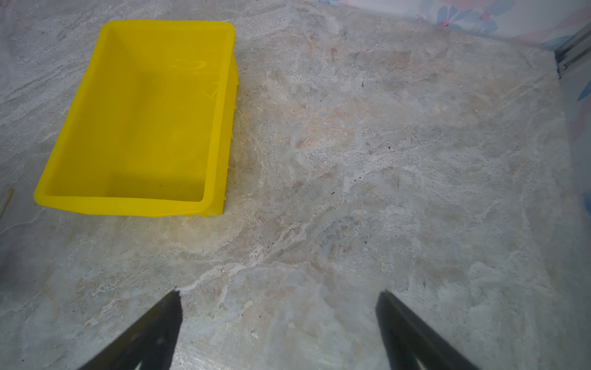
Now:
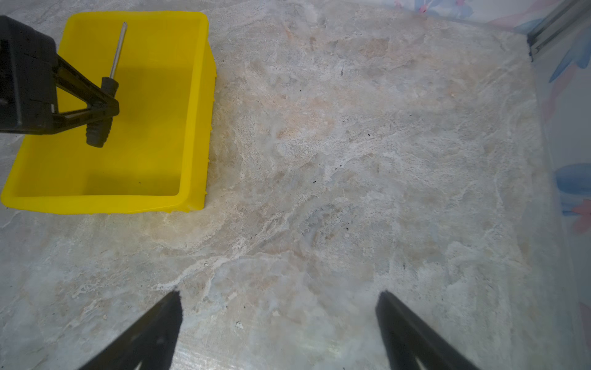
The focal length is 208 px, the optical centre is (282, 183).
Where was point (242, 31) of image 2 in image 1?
[264, 40]
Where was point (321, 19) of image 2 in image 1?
[343, 31]
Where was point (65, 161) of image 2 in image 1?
[92, 161]
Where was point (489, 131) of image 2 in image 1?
[514, 149]
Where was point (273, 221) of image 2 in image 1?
[290, 231]
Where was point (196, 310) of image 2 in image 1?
[211, 316]
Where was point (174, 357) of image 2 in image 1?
[187, 362]
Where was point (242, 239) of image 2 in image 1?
[259, 247]
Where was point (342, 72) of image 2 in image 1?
[362, 84]
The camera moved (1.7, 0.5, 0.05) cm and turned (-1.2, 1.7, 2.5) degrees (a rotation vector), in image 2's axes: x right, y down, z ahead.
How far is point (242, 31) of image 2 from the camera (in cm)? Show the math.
Same point in image 1: (264, 40)
Lens distortion: small, but non-square pixels can throw off triangulation
Depth ≈ 36.8 cm
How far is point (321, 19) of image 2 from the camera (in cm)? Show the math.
Same point in image 1: (343, 31)
Lens distortion: small, but non-square pixels can throw off triangulation
Depth ≈ 37.7 cm
